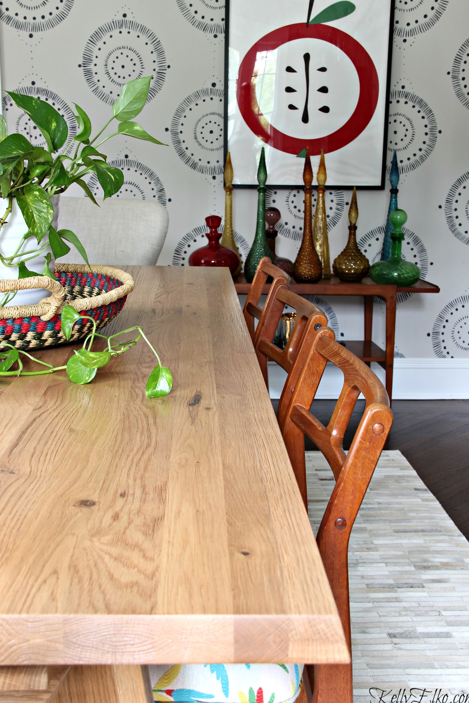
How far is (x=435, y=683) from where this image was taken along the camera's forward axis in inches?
55.1

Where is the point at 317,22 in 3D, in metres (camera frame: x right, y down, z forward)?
(0.38, -1.52, 3.02)

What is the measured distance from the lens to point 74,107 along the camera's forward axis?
307cm

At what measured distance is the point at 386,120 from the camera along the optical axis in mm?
3118

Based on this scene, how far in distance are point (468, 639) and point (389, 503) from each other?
0.68 meters

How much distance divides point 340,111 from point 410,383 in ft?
4.61

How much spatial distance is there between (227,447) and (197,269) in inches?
56.3

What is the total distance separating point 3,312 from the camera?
1025 mm

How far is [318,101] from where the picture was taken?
310 cm

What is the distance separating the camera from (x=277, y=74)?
10.0 feet

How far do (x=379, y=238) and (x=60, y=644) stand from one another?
3041 millimetres

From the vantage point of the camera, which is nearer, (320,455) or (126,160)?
(320,455)

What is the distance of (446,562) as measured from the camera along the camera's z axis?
1.85 m

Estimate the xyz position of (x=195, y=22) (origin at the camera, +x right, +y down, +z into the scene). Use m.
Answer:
(-0.18, -1.52, 3.01)

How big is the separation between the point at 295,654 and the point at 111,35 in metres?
3.09

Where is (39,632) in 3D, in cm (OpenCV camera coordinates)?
(-14, 20, 47)

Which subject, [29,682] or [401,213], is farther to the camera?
[401,213]

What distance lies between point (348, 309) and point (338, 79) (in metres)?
1.10

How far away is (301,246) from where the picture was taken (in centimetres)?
297

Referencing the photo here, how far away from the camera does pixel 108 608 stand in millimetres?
470

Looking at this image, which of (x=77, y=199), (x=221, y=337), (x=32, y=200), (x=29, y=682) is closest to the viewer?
(x=29, y=682)

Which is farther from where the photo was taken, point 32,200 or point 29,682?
point 32,200

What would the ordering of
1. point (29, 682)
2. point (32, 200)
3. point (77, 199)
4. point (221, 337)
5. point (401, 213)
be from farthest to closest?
point (401, 213) > point (77, 199) > point (221, 337) > point (32, 200) > point (29, 682)
